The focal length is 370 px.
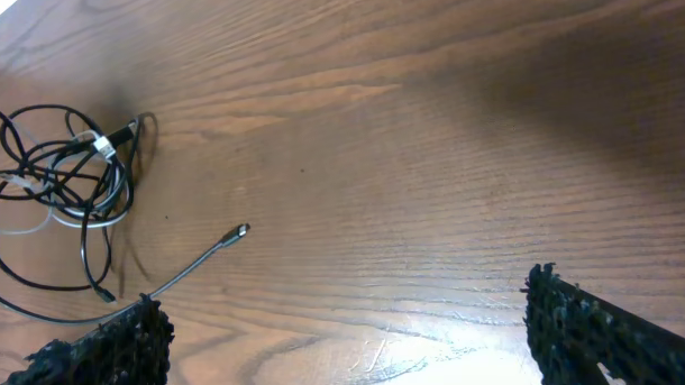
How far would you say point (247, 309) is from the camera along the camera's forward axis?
32.1 centimetres

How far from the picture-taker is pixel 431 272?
248 millimetres

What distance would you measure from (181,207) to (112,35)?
271mm

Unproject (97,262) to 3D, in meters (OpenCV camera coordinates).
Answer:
(-0.300, 0.085, 0.435)

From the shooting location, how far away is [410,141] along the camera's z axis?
261 mm

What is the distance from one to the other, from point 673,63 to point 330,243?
9.14 inches

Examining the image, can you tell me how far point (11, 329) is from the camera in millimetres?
528

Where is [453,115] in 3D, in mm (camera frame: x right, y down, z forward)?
(75, -53, 249)

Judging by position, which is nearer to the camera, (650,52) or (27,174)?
(650,52)

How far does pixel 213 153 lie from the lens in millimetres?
353

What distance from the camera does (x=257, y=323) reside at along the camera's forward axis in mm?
314

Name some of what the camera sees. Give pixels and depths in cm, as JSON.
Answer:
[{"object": "knot", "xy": [65, 180], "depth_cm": 37.6}]

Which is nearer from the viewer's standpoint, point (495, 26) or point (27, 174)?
point (495, 26)

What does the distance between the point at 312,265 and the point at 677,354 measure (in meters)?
0.25

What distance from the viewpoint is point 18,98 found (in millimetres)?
582

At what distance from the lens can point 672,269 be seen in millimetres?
191

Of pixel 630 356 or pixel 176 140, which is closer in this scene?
pixel 630 356

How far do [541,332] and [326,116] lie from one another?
0.24 m
